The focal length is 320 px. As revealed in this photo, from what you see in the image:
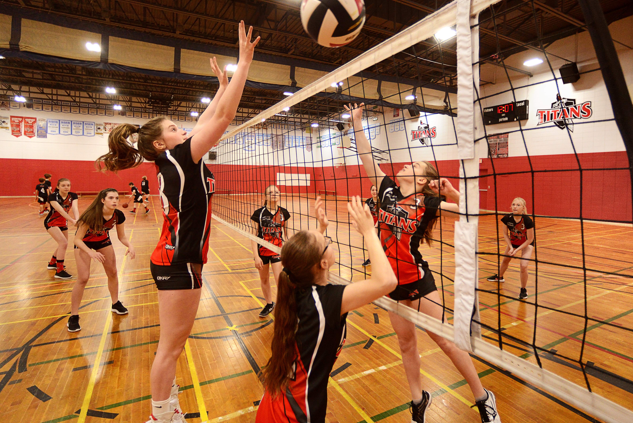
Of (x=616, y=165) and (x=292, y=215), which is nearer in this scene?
(x=292, y=215)

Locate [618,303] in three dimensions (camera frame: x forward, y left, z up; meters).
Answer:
(4.85, -4.76, -1.43)

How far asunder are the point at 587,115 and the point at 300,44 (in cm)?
1144

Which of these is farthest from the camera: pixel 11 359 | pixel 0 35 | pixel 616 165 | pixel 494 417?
pixel 616 165

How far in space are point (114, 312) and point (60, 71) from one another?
17635 millimetres

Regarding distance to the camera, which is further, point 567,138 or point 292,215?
point 567,138

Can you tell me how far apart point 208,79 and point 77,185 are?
16753 millimetres

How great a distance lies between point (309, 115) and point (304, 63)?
18.8 feet

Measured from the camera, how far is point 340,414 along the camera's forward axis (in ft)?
9.20

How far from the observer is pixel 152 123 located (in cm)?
231

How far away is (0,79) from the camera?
17.2m

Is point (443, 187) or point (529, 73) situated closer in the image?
point (443, 187)

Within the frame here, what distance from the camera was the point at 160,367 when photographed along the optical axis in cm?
222

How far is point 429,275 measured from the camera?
2520 mm

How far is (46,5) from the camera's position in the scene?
1124 cm

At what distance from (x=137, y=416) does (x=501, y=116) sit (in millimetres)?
15629

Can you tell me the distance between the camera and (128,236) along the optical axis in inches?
430

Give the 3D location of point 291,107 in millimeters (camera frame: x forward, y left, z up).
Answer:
(4376, 316, 1418)

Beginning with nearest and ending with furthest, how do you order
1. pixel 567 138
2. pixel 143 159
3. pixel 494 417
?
pixel 494 417 < pixel 143 159 < pixel 567 138

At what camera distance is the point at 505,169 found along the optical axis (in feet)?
47.9

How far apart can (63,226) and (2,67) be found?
14766mm

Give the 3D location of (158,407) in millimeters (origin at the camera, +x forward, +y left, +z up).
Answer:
(2301, 1052, -1318)

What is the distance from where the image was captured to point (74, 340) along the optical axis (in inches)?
166
